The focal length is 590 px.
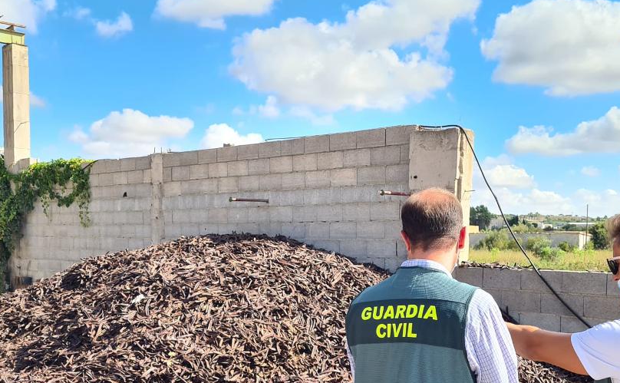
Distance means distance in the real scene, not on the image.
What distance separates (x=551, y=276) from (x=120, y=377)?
4.16 m

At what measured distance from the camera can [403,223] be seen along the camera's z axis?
2014 millimetres

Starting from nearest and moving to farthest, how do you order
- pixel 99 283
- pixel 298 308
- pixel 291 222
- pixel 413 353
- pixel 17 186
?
pixel 413 353
pixel 298 308
pixel 99 283
pixel 291 222
pixel 17 186

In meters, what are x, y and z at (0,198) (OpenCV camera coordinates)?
(-6.53, 0.15, 12.35)

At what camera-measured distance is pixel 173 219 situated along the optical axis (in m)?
9.10

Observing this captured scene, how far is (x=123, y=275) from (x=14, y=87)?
951cm

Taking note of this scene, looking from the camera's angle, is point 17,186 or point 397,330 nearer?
point 397,330

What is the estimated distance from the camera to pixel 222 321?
484 cm

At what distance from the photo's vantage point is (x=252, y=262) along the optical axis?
239 inches

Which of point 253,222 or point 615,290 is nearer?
point 615,290

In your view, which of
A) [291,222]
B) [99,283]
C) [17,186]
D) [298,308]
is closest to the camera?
[298,308]

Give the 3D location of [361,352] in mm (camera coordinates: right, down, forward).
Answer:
(170, 531, 1913)

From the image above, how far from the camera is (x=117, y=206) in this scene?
10020mm

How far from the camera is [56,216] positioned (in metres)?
11.3

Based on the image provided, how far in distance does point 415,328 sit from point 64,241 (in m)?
10.6

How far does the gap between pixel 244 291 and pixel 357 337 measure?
139 inches

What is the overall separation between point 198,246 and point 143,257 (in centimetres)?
64

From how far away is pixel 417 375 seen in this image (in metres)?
1.79

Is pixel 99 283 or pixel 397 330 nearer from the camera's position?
pixel 397 330

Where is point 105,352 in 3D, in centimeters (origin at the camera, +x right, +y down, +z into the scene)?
(-156, 123, 443)

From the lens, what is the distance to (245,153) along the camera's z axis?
8.06 metres

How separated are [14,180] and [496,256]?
381 inches

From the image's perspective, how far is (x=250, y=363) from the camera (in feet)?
14.5
